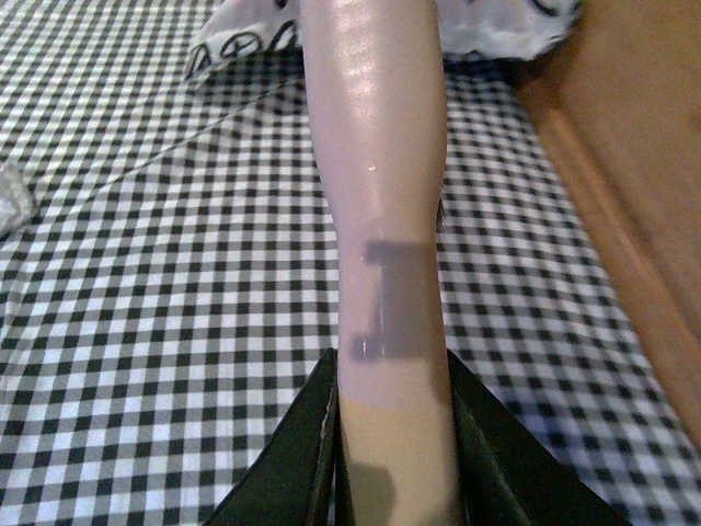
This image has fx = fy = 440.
By my estimate, point column 479, row 254 is 39.0 centimeters from the camera.
For point column 397, row 475 versus point column 161, row 398, the deeper object is point column 161, row 398.
Measured from the camera, the farther of point column 441, row 373 and point column 666, row 47 is point column 666, row 47.
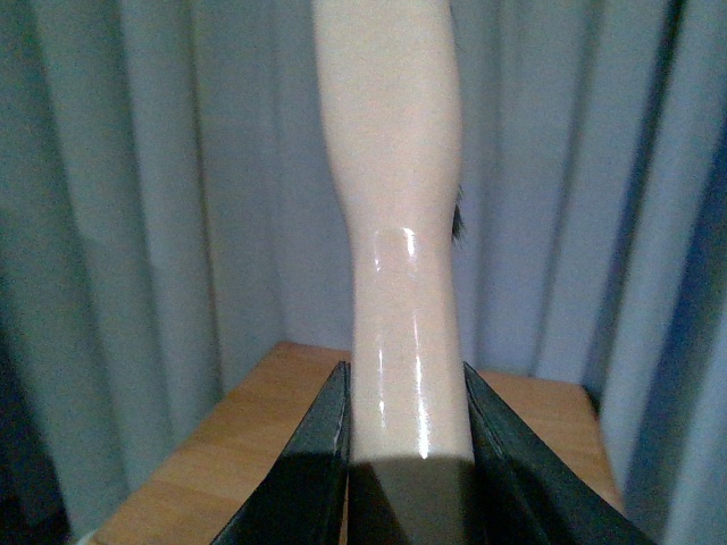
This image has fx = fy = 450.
By my estimate, point column 708, row 107 is 45.8 centimeters from the camera.
For point column 406, row 516 versus point column 600, row 403, the deeper object is point column 600, row 403.
Measured from the camera, the farther of point column 549, row 491 and point column 157, row 19 is point column 157, row 19.
